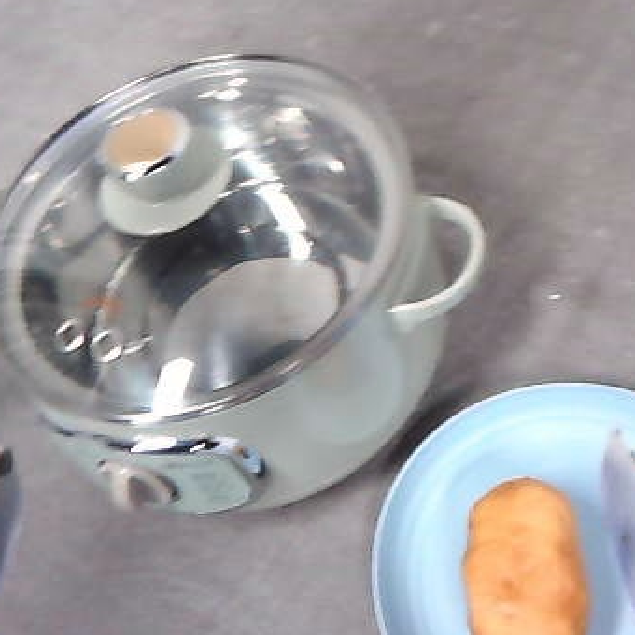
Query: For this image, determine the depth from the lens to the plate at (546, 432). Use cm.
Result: Approximately 46.3 centimeters.
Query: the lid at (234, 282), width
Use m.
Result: 0.234 meters wide.
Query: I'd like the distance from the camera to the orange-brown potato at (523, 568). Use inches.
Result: The orange-brown potato at (523, 568) sits about 15.1 inches away.
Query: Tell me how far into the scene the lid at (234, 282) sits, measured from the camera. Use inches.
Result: 22.1 inches.
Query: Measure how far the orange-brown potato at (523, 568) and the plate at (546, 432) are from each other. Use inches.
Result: Estimated: 3.9 inches.
